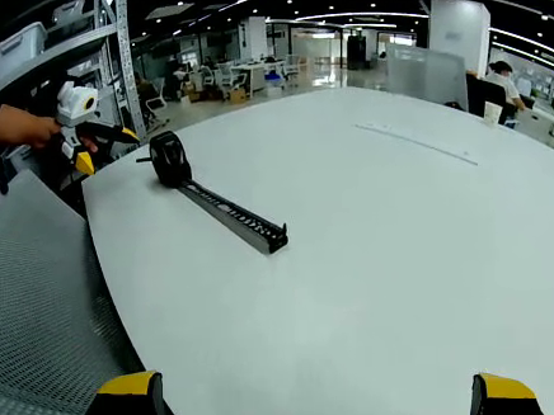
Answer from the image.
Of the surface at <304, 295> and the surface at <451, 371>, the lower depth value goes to the surface at <451, 371>.
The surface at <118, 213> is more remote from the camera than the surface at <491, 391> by 0.31 m.
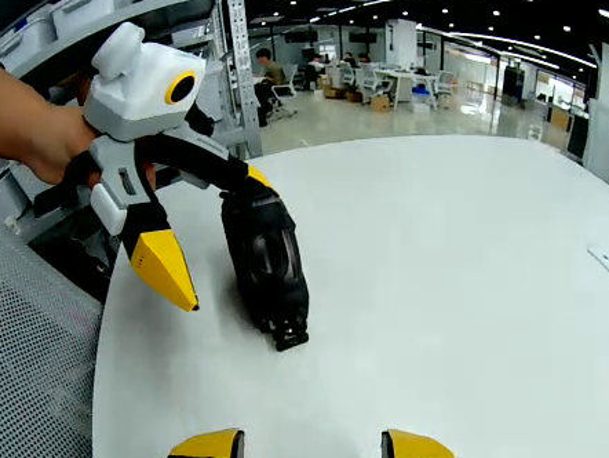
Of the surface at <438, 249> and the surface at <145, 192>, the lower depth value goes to the surface at <145, 192>.
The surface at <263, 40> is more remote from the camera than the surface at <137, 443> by 4.56 m.
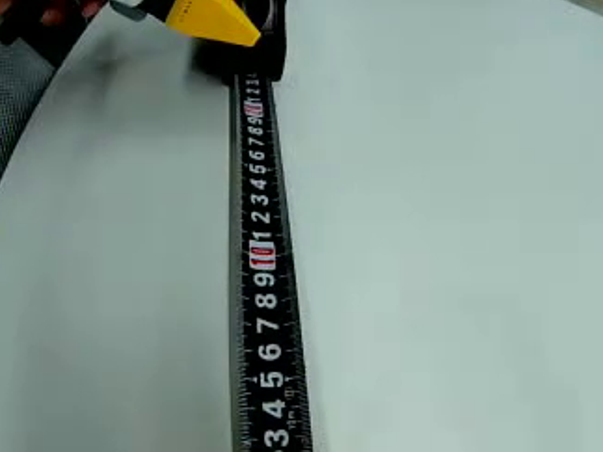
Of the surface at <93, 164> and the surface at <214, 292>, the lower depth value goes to the surface at <214, 292>.
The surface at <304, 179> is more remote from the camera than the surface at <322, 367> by 0.05 m.
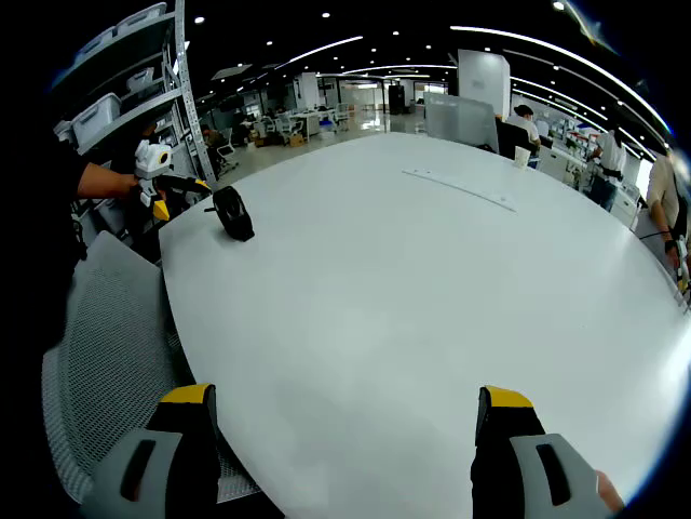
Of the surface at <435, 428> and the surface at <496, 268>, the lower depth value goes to the surface at <435, 428>.
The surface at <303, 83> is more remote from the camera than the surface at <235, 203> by 3.61 m.
